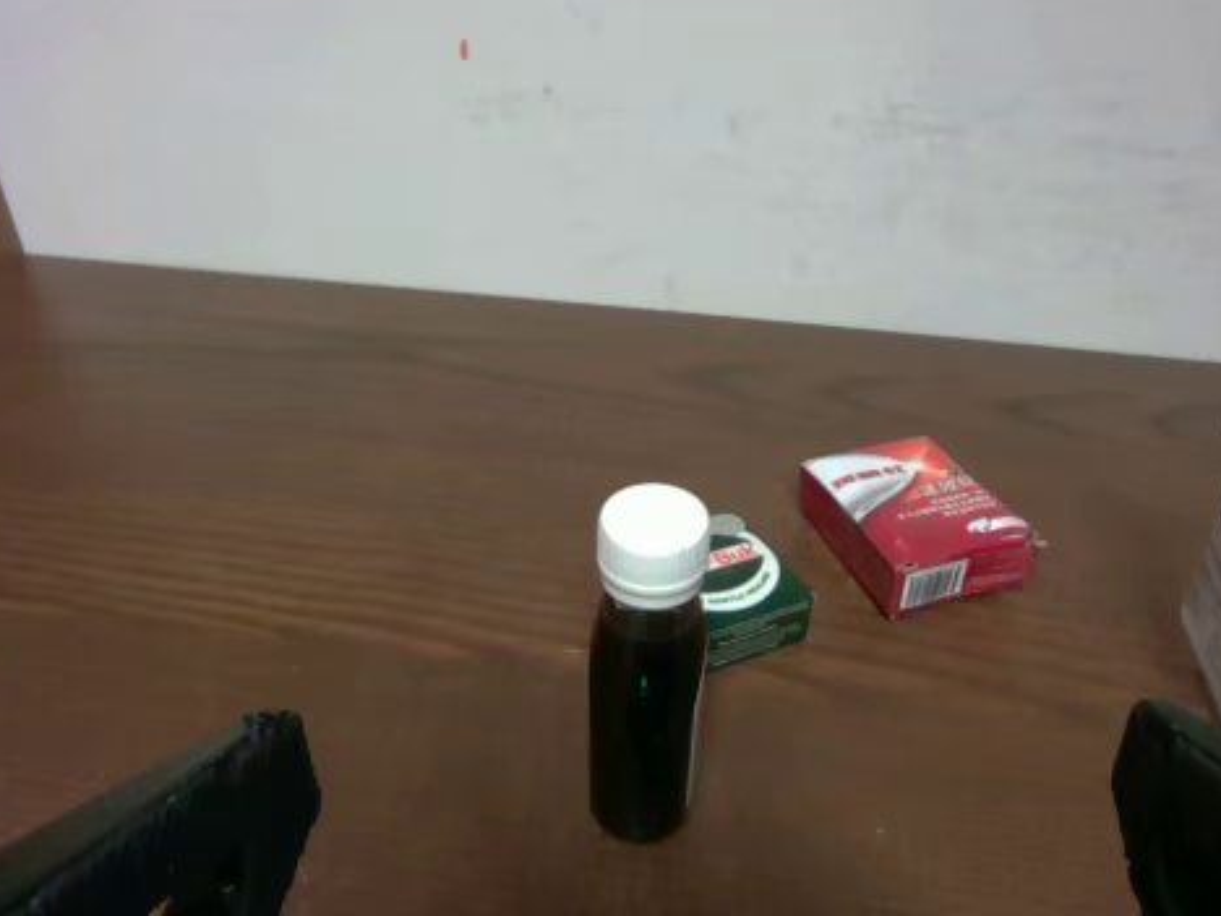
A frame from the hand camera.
> If you stretched a string from the green packet at <755, 598> straight to the red box at <935, 546>, how long would it be? Reply in plain English.
The direct distance between the green packet at <755, 598> and the red box at <935, 546> works out to 8.2 cm.
> is the small dark bottle thinner than 5 cm across
Yes or no?
Yes
> Quick one: the red box or the small dark bottle, which is farther out from the camera? Reply in plain English.
Of the small dark bottle and the red box, the one with the larger depth is the red box.
> Could a parallel gripper set to 20 cm close around the red box? Yes or no?
Yes
